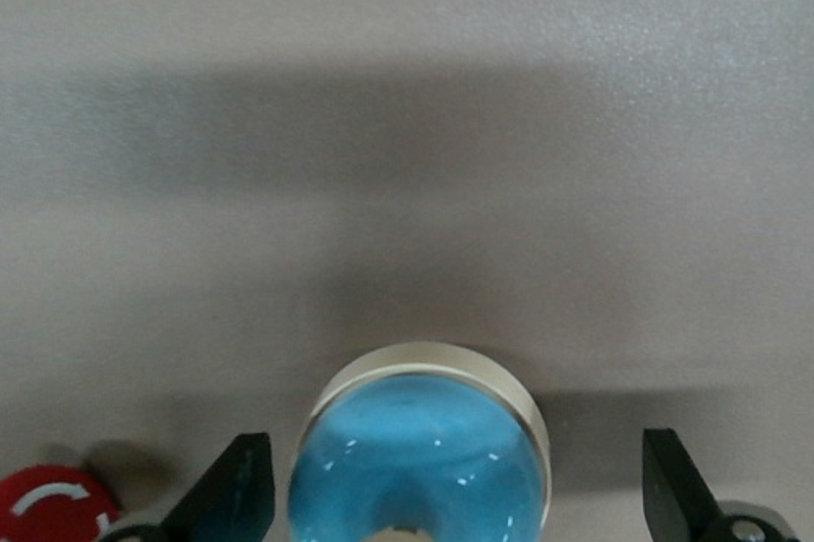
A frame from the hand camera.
Query: Determine whether the blue bell located at <417, 482> is within 0.051 meters of the end-effector fingertips.
Result: Yes.
